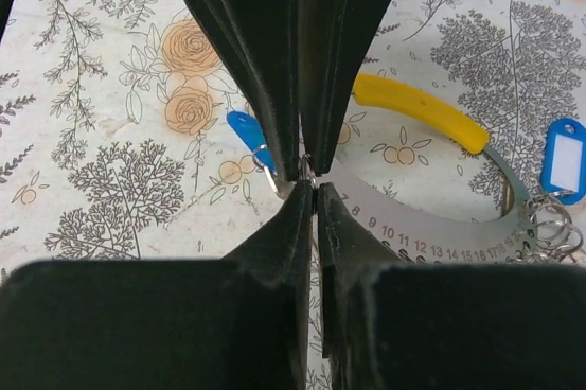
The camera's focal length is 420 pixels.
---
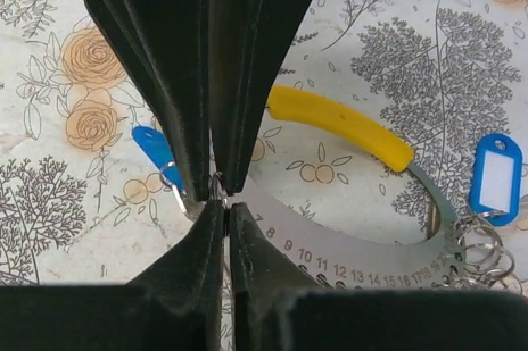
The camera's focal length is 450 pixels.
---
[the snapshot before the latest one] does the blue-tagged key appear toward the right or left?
right
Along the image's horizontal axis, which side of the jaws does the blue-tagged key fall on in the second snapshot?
right
